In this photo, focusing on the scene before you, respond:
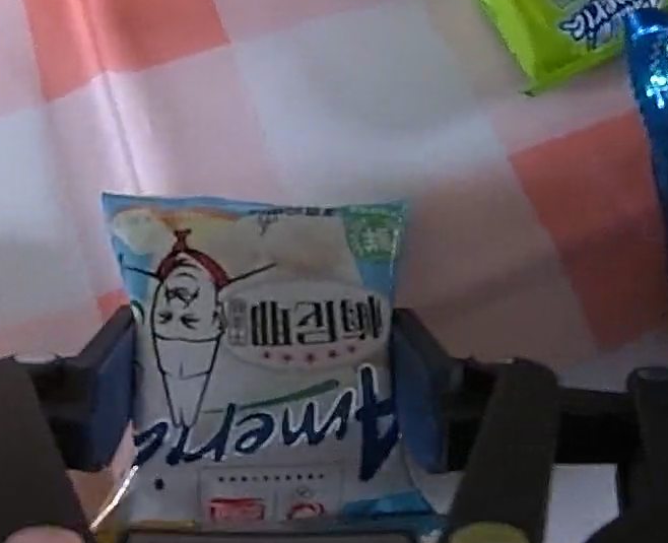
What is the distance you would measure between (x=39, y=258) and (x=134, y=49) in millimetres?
63

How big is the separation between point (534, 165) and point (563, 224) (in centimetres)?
1.7

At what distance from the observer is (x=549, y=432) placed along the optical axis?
3.35 inches

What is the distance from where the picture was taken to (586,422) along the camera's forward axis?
0.304ft

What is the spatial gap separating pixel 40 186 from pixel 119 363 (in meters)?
0.07

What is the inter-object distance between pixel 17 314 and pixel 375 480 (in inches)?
3.54

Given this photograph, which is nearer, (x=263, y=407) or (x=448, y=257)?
(x=263, y=407)

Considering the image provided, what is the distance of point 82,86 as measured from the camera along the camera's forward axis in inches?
7.36

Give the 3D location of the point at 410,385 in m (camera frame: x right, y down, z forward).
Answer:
(0.013, 0.020, 0.131)

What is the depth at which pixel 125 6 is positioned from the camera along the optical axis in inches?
7.74

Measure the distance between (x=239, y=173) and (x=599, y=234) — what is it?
0.302 feet

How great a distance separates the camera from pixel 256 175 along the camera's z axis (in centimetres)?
18.3

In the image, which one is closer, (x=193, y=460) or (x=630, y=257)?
(x=193, y=460)

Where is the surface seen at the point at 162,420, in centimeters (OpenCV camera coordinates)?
(-3.1, 2.8, 13.7)

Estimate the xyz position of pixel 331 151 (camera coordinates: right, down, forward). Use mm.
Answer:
(-1, -30, 186)

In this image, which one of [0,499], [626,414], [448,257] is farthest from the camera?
[448,257]

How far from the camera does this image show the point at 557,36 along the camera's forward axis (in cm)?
18.2

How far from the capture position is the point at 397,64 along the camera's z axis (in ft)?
0.64

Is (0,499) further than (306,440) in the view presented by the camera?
No

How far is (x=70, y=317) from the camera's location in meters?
0.17

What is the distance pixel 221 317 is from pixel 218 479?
0.103 ft

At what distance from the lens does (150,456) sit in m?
0.14

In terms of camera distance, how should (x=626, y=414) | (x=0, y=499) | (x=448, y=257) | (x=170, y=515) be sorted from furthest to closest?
(x=448, y=257)
(x=170, y=515)
(x=626, y=414)
(x=0, y=499)
